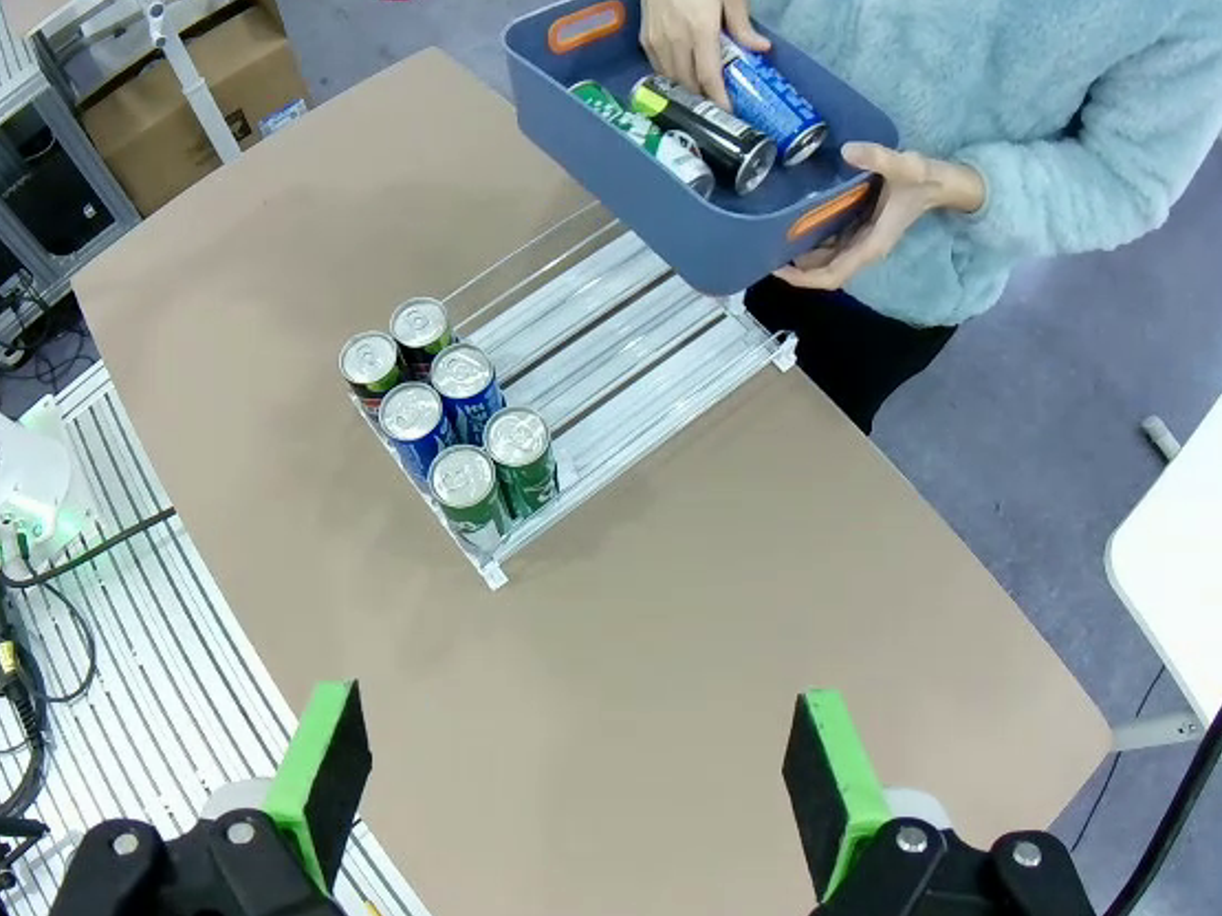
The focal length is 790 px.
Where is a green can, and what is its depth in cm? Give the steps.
Position in the image: (518, 437)
Endpoints: (499, 469), (552, 449)
Size in the image = √((552 − 499)² + (469 − 449)²) = 57 px
Real size ≈ 4.4 cm
Distance from the camera = focal length × real size / size in the image = 790 × 4.4 / 57 = 61.0 cm
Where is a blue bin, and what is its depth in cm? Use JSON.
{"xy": [725, 243], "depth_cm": 51.3}
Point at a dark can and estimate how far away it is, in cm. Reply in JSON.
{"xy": [734, 146], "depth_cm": 54.6}
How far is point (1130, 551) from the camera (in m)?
0.69
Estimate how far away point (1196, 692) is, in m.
0.63
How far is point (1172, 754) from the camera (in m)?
1.41
